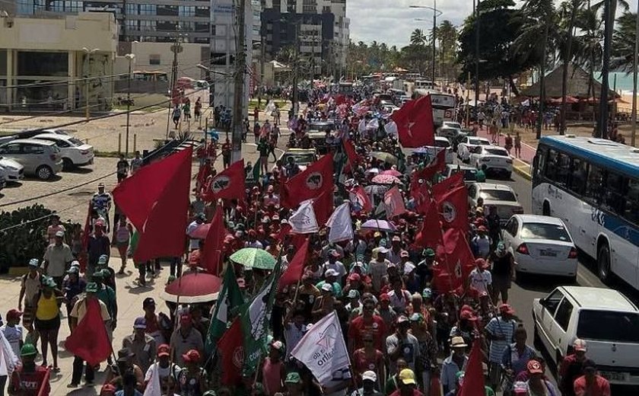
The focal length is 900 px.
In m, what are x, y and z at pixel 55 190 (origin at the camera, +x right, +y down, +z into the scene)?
(-8.35, -0.25, 28.36)

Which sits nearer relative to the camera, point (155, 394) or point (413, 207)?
point (155, 394)

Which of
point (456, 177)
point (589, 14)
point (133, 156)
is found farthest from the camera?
point (589, 14)

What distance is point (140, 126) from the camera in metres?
51.3

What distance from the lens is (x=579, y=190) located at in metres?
19.8

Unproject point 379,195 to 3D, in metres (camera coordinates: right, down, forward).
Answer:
(1.36, -0.06, 20.12)

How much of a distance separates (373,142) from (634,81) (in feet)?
33.3

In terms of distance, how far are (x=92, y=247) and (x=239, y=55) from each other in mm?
9509

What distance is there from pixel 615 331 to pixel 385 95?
68.8 meters

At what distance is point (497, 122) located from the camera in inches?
2007

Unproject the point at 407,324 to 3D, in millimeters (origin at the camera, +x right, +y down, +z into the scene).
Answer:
(952, 1364, 9703)

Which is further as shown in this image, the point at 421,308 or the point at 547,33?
the point at 547,33

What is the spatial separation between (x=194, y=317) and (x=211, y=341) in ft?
1.76

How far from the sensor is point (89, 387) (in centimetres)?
1085

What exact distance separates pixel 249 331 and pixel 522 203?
21.3m

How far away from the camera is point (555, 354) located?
466 inches

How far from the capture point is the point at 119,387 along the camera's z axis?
8.31m

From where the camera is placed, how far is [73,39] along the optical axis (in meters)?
55.7

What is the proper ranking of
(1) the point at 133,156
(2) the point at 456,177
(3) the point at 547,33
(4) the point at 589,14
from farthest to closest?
(4) the point at 589,14
(3) the point at 547,33
(1) the point at 133,156
(2) the point at 456,177

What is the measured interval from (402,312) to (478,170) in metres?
17.5

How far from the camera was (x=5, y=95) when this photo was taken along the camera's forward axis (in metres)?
56.3

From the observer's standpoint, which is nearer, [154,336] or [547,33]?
[154,336]

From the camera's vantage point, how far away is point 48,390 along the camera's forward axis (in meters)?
8.52
